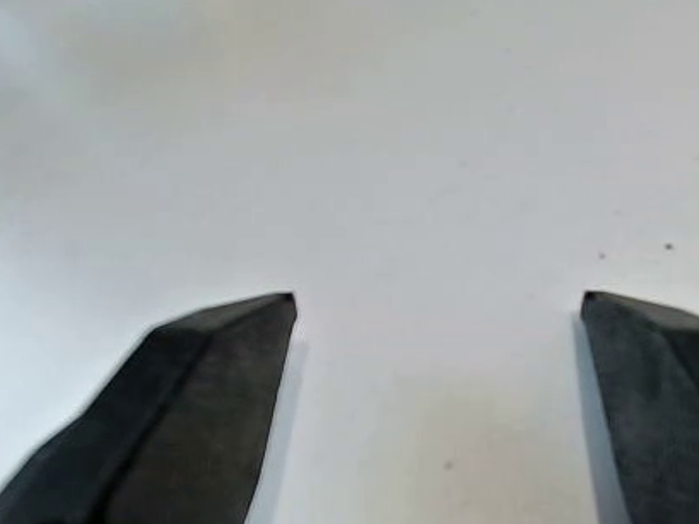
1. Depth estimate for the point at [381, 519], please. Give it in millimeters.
Roughly 81mm.
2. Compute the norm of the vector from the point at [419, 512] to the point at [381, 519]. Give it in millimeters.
Roughly 6mm.
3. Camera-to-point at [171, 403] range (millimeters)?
Roughly 65mm.
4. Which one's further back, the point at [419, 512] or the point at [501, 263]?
The point at [501, 263].
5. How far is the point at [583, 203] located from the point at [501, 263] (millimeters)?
Roughly 23mm.
